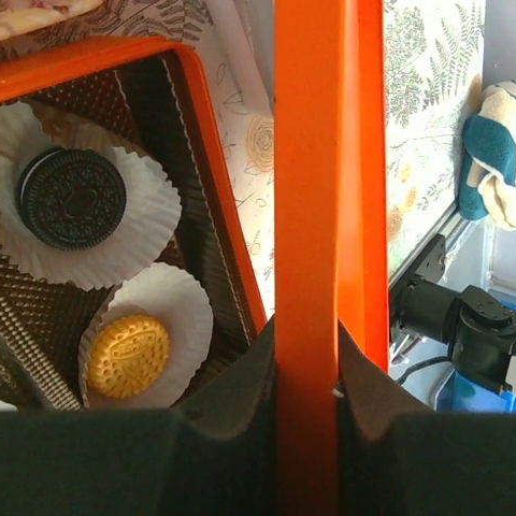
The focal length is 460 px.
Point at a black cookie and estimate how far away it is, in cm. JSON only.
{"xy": [70, 188], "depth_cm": 20.0}
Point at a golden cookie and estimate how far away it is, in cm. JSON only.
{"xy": [130, 352], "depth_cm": 25.2}
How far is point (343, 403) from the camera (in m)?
0.078
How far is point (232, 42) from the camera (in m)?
0.268
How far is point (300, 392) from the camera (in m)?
0.098
